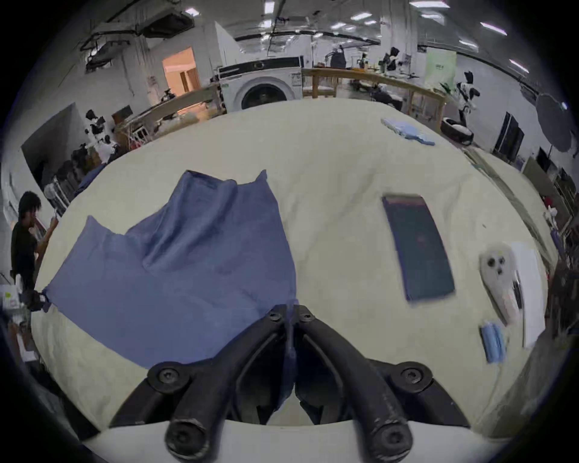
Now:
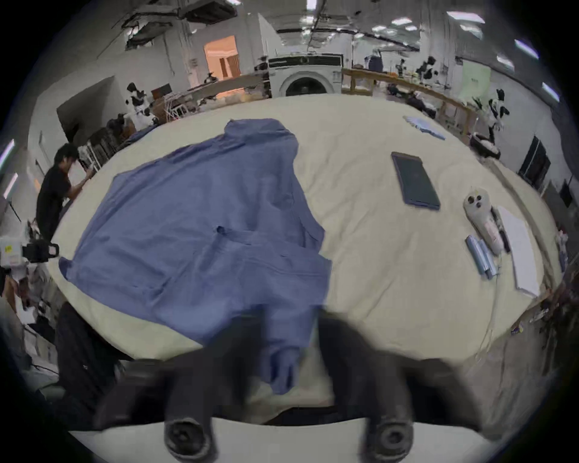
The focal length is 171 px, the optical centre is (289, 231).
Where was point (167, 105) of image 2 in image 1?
[128, 129]
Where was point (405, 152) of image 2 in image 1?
[402, 190]
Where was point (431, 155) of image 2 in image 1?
[432, 186]
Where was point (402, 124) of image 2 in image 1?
[383, 134]
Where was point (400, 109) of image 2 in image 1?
[374, 110]
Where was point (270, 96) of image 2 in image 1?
[225, 110]
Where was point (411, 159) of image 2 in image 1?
[412, 203]
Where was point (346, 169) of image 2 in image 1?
[319, 255]
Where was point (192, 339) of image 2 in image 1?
out of view
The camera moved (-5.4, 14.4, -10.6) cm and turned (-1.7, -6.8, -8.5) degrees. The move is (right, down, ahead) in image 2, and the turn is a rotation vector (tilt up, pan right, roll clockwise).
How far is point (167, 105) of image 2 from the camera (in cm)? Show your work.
Match in image 1: (128, 129)
Lens distortion: too large to triangulate
Depth: about 283.3 cm
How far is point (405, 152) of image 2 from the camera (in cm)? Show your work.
Match in image 1: (402, 190)
Lens distortion: too large to triangulate
Depth: about 33.0 cm
